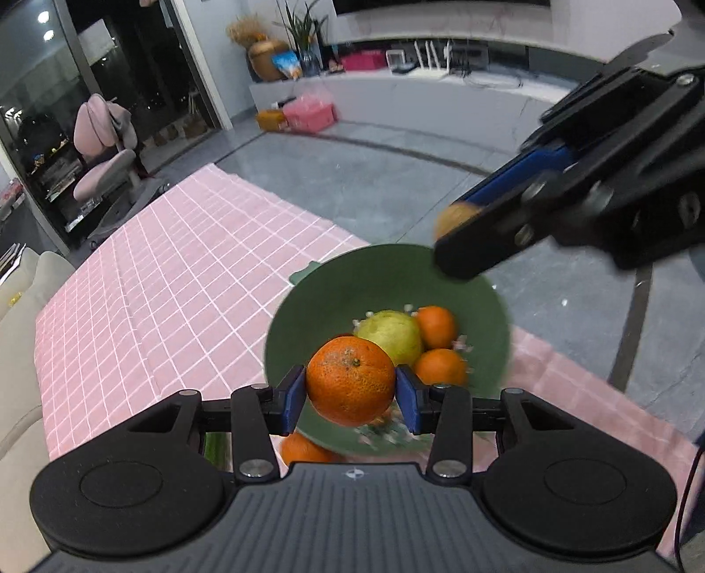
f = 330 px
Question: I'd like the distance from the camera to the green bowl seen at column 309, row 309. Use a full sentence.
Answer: Along the camera's viewing axis, the green bowl seen at column 309, row 309 is 11.8 in out.

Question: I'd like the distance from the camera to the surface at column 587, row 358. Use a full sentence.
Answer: Along the camera's viewing axis, the surface at column 587, row 358 is 25.2 in out.

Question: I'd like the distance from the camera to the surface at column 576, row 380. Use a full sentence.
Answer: Along the camera's viewing axis, the surface at column 576, row 380 is 9.6 in out.

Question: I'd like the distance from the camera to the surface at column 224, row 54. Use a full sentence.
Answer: Along the camera's viewing axis, the surface at column 224, row 54 is 81.1 in out.

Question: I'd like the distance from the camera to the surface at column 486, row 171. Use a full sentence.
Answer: Along the camera's viewing axis, the surface at column 486, row 171 is 47.2 in out.

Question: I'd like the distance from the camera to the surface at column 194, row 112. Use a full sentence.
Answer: Along the camera's viewing axis, the surface at column 194, row 112 is 113.5 in out.

